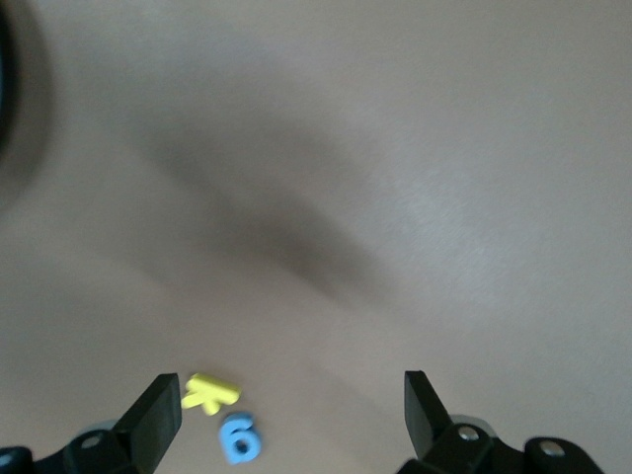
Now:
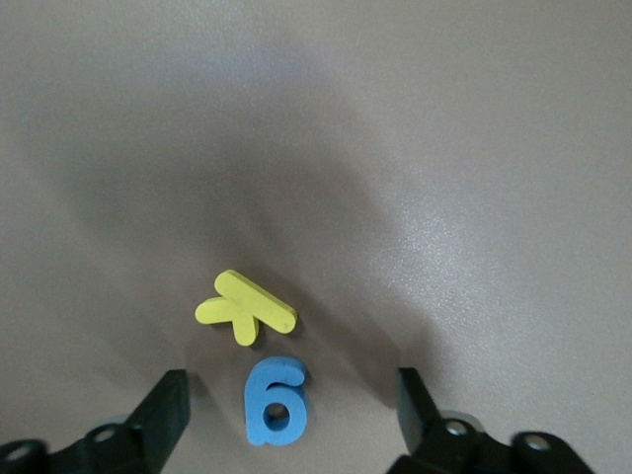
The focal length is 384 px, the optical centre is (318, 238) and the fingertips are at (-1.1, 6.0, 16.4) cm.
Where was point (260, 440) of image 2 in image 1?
[235, 461]
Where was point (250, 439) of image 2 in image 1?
[228, 462]
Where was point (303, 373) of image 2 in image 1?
[251, 420]
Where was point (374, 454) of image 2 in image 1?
[316, 461]
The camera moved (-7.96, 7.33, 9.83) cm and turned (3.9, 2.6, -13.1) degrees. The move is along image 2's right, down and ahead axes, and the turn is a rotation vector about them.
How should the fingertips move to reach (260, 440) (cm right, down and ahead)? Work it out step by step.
Same point in image 1: (235, 461)
Lens distortion: small
Without the rotation = (235, 461) rotated by (-3.9, -2.6, 13.1) degrees = (158, 472)
Disparity in x = 158 - 260 = -102 px
Pixels from centre = 158 - 318 = -160 px
Depth = (focal length * move right - pixels from centre * move ahead) / disparity = (384 * (-7.96) - (-160) * 9.83) / (-102) = (-3056.64 - (-1572.8)) / (-102) = -1483.84 / (-102) = 14.5 cm
Right of the camera = (x - centre x) * depth / focal length = (260 - 318) * 14.5 / 384 = -2.2 cm
Down from the camera = (y - centre y) * depth / focal length = (440 - 238) * 14.5 / 384 = 7.6 cm
From the fingertips = (right, down, depth) - fingertips = (-2.2, 7.6, 14.5) - (-1.1, 6.0, 16.4) = (-1.1, 1.6, -1.9) cm
If I closed now, would that point be between the fingertips? maybe
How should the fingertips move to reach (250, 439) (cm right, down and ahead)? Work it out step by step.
Same point in image 1: (228, 462)
Lens distortion: small
Without the rotation = (228, 462) rotated by (-3.9, -2.6, 13.1) degrees = (151, 472)
Disparity in x = 151 - 250 = -99 px
Pixels from centre = 151 - 318 = -167 px
Depth = (focal length * move right - pixels from centre * move ahead) / disparity = (384 * (-7.96) - (-167) * 9.83) / (-99) = (-3056.64 - (-1641.61)) / (-99) = -1415.03 / (-99) = 14.3 cm
Right of the camera = (x - centre x) * depth / focal length = (250 - 318) * 14.3 / 384 = -2.5 cm
Down from the camera = (y - centre y) * depth / focal length = (439 - 238) * 14.3 / 384 = 7.5 cm
From the fingertips = (right, down, depth) - fingertips = (-2.5, 7.5, 14.3) - (-1.1, 6.0, 16.4) = (-1.4, 1.5, -2.1) cm
If I closed now, would that point be between the fingertips? maybe
